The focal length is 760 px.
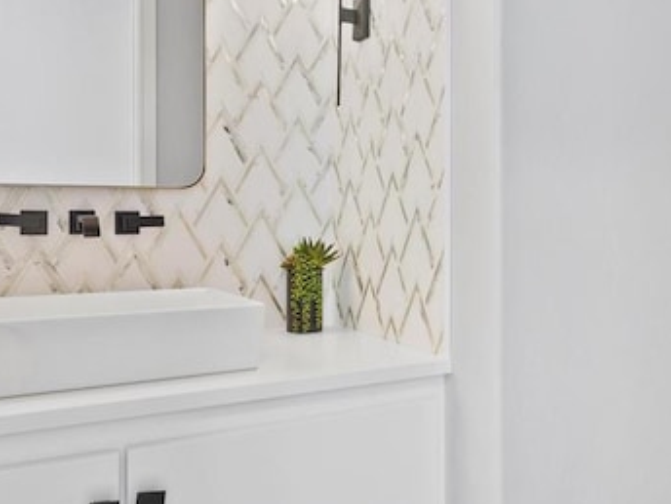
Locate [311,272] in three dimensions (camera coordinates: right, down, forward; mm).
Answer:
(-57, 49, 1835)

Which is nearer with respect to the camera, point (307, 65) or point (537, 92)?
point (537, 92)

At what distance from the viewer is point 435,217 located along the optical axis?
1538 mm

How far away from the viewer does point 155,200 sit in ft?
5.78

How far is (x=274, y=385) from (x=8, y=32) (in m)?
0.94

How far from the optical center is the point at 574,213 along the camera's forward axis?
1.52 metres

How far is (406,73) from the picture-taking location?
5.40ft

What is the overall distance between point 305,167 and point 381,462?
795 millimetres

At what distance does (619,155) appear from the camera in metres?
1.58

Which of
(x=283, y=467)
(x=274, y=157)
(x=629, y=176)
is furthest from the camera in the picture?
(x=274, y=157)

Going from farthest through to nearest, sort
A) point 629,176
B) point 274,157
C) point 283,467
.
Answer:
point 274,157, point 629,176, point 283,467

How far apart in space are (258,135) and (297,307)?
0.43 metres

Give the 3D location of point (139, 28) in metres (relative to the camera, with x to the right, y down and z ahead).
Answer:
(-0.44, -0.50, 1.72)

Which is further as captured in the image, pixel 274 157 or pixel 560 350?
pixel 274 157

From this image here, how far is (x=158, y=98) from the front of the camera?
1.75 m

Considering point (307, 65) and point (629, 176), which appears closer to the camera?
point (629, 176)

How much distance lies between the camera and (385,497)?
1.45 meters

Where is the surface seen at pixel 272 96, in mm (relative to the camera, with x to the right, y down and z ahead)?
(-155, -383, 1881)

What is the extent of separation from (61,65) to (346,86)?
2.18ft

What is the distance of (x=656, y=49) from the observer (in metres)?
1.64

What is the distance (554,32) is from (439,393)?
2.47ft

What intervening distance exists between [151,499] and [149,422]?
0.12 metres

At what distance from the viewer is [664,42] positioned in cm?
165
